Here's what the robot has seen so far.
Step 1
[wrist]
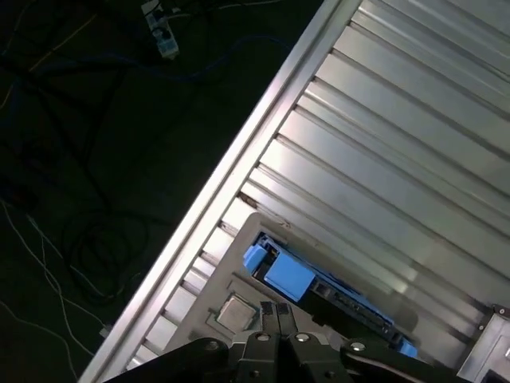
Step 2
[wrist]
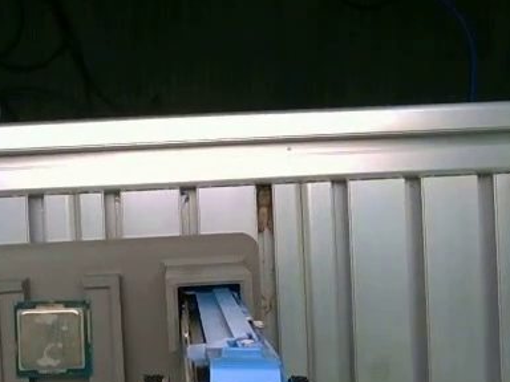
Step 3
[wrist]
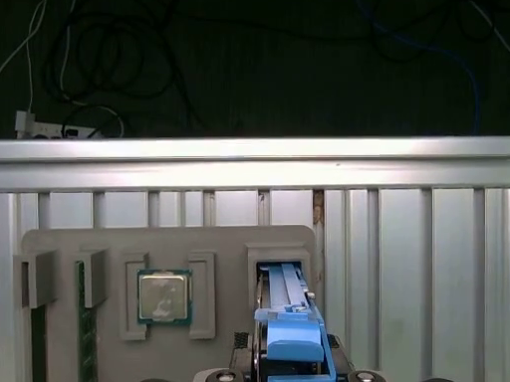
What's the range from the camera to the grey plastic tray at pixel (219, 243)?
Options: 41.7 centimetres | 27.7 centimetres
27.7 centimetres
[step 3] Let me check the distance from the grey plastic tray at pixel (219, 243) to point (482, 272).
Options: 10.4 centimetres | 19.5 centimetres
19.5 centimetres
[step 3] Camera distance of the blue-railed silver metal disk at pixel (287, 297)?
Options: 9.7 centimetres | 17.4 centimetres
17.4 centimetres
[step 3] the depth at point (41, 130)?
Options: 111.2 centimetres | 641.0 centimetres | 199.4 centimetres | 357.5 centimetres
111.2 centimetres
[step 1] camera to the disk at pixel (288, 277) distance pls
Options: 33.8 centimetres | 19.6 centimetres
19.6 centimetres
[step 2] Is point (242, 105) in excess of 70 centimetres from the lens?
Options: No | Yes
Yes
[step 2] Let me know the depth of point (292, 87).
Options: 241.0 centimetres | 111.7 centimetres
111.7 centimetres
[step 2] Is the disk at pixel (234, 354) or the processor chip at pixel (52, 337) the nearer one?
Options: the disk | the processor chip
the disk
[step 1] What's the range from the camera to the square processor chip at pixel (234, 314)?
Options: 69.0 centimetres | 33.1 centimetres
33.1 centimetres
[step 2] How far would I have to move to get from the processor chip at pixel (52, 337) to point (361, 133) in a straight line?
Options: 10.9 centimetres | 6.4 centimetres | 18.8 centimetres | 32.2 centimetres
18.8 centimetres
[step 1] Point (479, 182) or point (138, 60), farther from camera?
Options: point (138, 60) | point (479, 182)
point (138, 60)
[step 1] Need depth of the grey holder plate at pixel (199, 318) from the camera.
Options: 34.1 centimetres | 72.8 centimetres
34.1 centimetres
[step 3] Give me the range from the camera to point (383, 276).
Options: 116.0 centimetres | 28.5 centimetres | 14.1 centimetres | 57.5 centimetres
28.5 centimetres
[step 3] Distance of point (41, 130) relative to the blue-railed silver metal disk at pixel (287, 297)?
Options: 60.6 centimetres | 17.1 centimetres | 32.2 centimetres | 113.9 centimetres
113.9 centimetres
